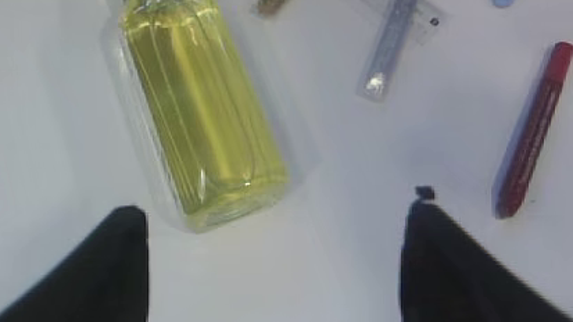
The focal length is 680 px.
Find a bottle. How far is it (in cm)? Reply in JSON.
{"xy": [226, 170], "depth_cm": 35.3}
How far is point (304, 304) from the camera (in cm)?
38.3
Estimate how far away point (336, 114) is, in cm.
43.2
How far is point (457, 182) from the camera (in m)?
0.42
